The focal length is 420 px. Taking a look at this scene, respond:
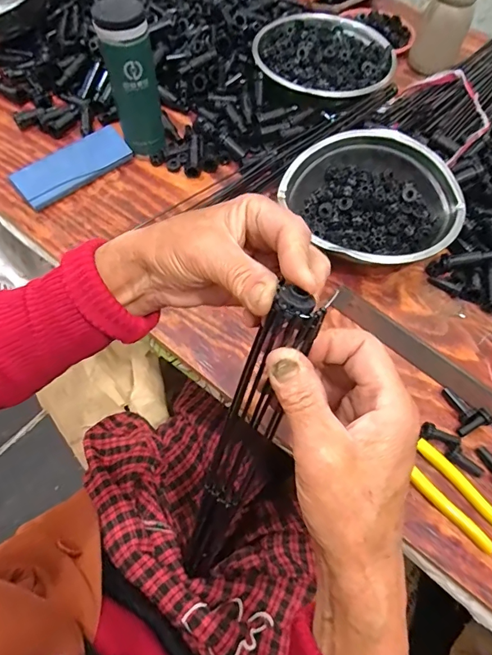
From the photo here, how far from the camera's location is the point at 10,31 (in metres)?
0.694

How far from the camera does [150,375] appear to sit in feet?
2.469

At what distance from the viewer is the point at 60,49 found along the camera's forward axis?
692 mm

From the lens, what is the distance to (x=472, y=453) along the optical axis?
0.432 metres

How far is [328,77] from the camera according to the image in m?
0.645

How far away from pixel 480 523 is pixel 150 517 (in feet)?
1.151

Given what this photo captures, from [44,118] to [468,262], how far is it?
0.650 meters

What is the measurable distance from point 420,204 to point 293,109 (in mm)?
252

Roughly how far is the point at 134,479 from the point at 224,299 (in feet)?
1.062

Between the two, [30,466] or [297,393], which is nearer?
[297,393]

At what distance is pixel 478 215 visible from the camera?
0.551m

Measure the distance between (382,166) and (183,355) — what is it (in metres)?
0.371

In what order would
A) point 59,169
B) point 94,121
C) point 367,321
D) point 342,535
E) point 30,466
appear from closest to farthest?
point 342,535, point 367,321, point 59,169, point 94,121, point 30,466

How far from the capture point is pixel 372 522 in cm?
19.4

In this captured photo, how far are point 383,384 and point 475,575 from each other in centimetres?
29.0

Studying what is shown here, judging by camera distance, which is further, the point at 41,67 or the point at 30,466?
the point at 30,466

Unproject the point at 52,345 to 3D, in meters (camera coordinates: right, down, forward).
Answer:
(-0.142, 0.013, 0.310)

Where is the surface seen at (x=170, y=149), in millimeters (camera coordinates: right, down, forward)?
(-113, -266, 626)

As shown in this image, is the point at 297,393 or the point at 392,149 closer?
the point at 297,393

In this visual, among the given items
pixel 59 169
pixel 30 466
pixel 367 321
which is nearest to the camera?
pixel 367 321

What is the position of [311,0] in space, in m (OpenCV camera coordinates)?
(0.138, -0.688, 0.878)

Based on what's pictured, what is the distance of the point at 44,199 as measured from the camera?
0.571 meters

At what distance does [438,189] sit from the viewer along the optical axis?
0.519 meters
